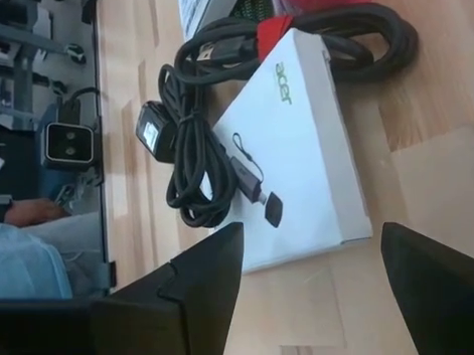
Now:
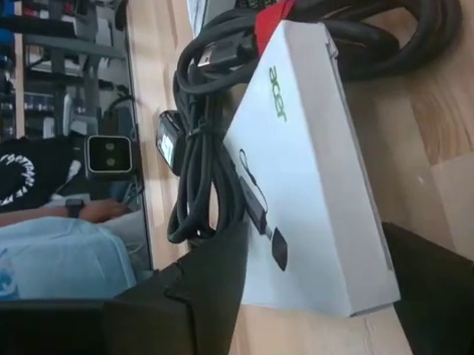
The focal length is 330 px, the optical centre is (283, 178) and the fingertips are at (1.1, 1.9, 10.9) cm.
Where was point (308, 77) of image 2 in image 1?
[311, 73]
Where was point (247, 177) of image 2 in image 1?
[240, 156]
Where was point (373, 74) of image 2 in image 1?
[353, 78]
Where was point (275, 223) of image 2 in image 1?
[271, 189]
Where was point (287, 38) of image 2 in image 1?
[295, 41]
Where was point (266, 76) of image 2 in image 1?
[271, 71]
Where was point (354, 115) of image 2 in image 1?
[341, 106]
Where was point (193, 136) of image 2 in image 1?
[186, 121]
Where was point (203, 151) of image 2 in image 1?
[197, 134]
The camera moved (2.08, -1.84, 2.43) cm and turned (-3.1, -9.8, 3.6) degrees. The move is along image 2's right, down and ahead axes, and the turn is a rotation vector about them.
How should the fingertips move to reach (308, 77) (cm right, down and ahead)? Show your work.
Match in image 1: (311, 73)
Lens distortion: small
Without the rotation = (311, 73) rotated by (3.1, 9.8, -3.6) degrees = (363, 46)
Parallax in x = 363 - 308 = 55 px
Pixels from centre = 363 - 283 = 80 px
Depth = (focal length * move right - pixels from centre * move ahead) / parallax = (330 * 2.08 - 80 * 2.43) / 55 = (686.4 - 194.4) / 55 = 492 / 55 = 8.9 cm
Right of the camera = (x - centre x) * depth / focal length = (308 - 283) * 8.9 / 330 = 0.7 cm
Down from the camera = (y - centre y) * depth / focal length = (77 - 178) * 8.9 / 330 = -2.7 cm
From the fingertips = (right, down, depth) - fingertips = (0.7, -2.7, 8.9) - (1.1, 1.9, 10.9) = (-0.4, -4.6, -2.0) cm
Would the fingertips close on that exact spot? no
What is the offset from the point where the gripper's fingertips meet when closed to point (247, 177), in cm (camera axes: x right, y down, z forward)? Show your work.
Match in image 1: (240, 156)
Lens distortion: small
Without the rotation = (240, 156) rotated by (3.1, 9.8, -3.6) degrees = (295, 139)
Parallax in x = 295 - 247 = 48 px
Pixels from centre = 295 - 283 = 12 px
Depth = (focal length * move right - pixels from centre * move ahead) / parallax = (330 * 2.08 - 12 * 2.43) / 48 = (686.4 - 29.16) / 48 = 657.24 / 48 = 13.7 cm
Right of the camera = (x - centre x) * depth / focal length = (247 - 283) * 13.7 / 330 = -1.5 cm
Down from the camera = (y - centre y) * depth / focal length = (177 - 178) * 13.7 / 330 = 0.0 cm
From the fingertips = (right, down, depth) - fingertips = (-1.5, 0.0, 13.7) - (1.1, 1.9, 10.9) = (-2.6, -1.9, 2.8) cm
Would the fingertips close on that exact spot? no
